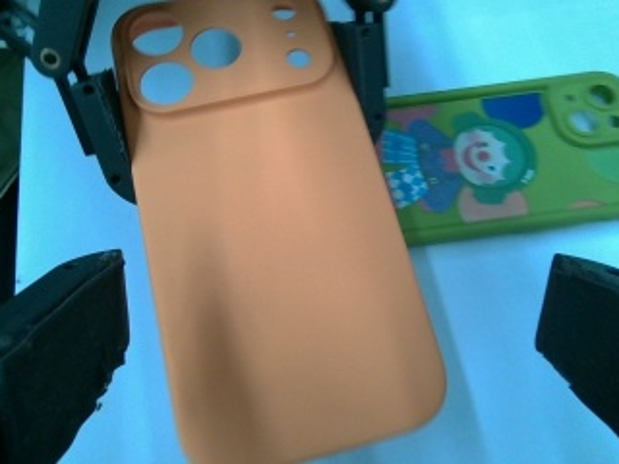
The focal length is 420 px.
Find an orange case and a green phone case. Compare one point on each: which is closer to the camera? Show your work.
Orange case: pixel (306, 368), depth ≈ 11.4 cm
Green phone case: pixel (517, 157), depth ≈ 19.3 cm
Compare the depths: 11.4 < 19.3
Answer: orange case
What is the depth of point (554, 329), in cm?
8.5
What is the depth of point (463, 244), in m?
0.19
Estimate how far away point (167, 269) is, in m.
0.12
